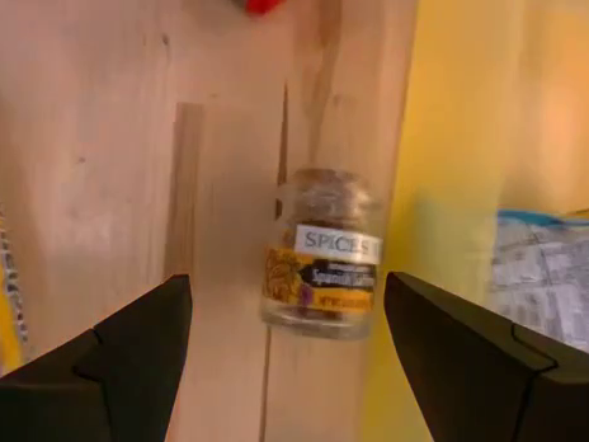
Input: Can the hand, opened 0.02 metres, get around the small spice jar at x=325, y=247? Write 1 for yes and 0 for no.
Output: 0
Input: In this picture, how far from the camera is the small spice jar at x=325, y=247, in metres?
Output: The camera is 0.136 metres from the small spice jar at x=325, y=247.
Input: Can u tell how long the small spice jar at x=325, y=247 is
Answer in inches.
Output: Best guess, 2.3 inches.
